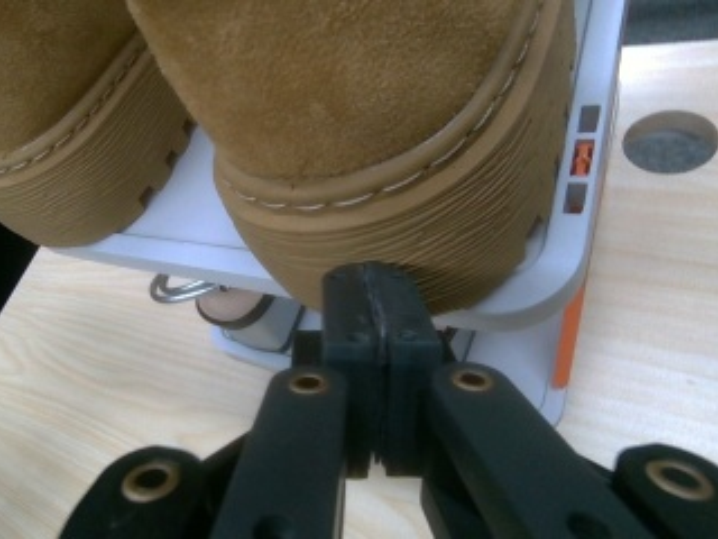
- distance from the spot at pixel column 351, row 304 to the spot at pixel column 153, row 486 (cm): 4.4
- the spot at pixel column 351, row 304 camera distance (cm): 8.8
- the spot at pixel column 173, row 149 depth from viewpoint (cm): 19.9
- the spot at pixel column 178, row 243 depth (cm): 17.2
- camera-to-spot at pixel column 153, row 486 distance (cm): 5.5
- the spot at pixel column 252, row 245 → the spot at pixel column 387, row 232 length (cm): 4.8
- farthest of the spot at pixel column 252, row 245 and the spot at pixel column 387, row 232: spot at pixel column 252, row 245
